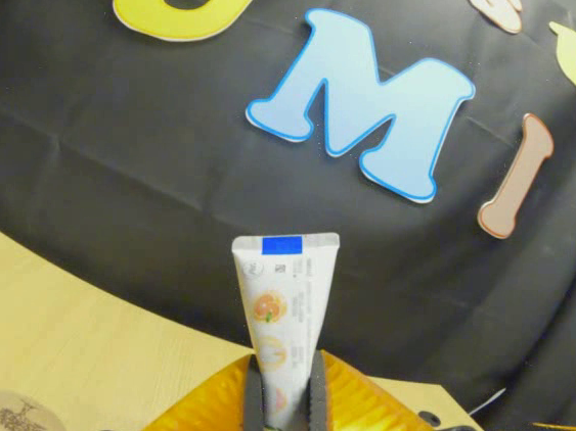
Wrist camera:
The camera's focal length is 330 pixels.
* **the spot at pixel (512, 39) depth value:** 64.8 cm
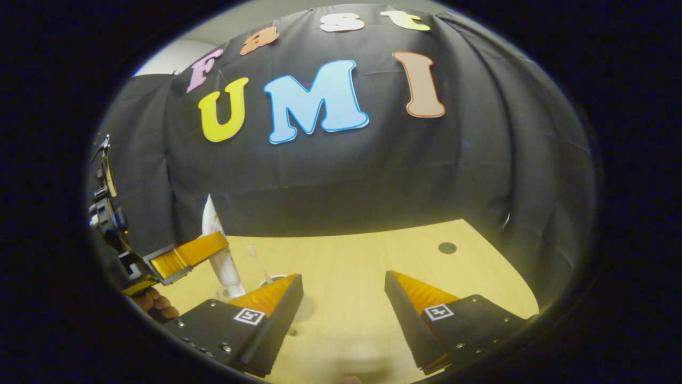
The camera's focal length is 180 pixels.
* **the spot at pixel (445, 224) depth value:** 50.6 cm
